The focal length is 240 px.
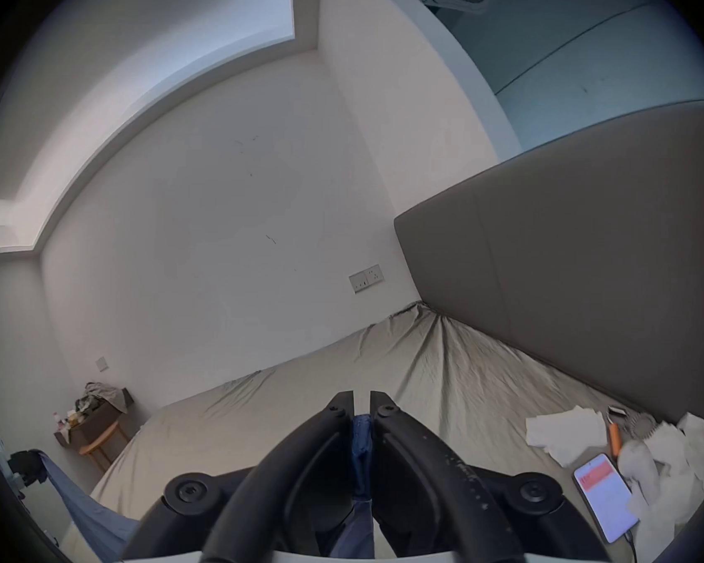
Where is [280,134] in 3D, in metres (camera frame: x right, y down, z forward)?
(-0.416, -0.843, 1.159)

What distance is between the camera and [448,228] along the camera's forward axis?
70.2cm

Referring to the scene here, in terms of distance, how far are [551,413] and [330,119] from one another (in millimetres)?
1590

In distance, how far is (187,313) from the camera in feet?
3.897

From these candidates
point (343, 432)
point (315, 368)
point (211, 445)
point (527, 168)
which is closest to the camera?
point (343, 432)

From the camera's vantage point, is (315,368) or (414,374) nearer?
(414,374)

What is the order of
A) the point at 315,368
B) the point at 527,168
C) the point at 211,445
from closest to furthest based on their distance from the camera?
the point at 527,168, the point at 211,445, the point at 315,368

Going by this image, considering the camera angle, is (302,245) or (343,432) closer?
(343,432)

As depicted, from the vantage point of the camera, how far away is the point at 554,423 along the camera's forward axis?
11.22 inches

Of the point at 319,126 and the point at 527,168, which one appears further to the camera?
the point at 319,126

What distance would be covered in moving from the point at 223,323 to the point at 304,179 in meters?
0.925

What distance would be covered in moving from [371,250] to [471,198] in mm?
773

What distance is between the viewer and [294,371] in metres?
1.098

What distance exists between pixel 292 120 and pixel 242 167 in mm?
402

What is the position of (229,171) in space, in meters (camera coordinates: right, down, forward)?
(-0.701, -0.628, 1.148)

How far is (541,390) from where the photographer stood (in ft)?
1.285

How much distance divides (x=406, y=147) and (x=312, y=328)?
1.013 m

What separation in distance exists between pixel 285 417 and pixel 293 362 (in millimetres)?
498

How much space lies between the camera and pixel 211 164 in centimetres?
113.0

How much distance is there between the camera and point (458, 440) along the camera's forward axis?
1.292 feet

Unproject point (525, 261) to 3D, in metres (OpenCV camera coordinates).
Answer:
(0.379, -0.049, 0.426)

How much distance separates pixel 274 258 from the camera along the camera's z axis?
1225mm

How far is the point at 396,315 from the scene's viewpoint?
50.93 inches
